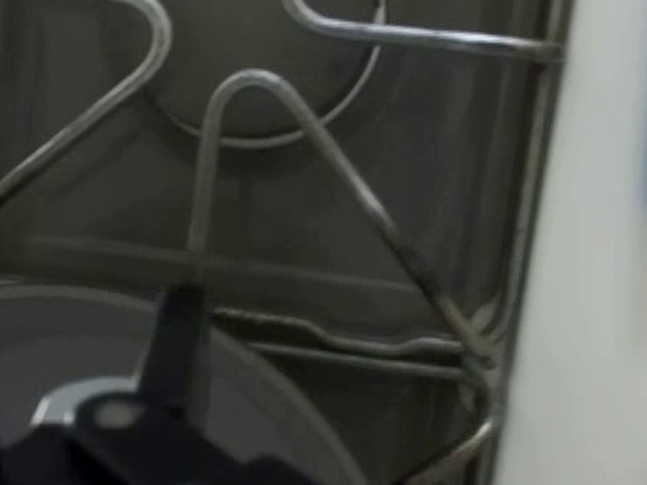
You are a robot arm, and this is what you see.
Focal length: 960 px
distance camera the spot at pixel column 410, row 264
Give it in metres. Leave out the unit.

0.313

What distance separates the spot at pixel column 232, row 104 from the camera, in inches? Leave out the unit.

13.5

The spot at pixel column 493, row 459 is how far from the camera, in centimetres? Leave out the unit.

35.7

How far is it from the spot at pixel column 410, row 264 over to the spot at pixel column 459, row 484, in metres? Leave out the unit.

0.097

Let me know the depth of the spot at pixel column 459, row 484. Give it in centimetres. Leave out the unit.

36.0

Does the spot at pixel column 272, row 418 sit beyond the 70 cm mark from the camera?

No

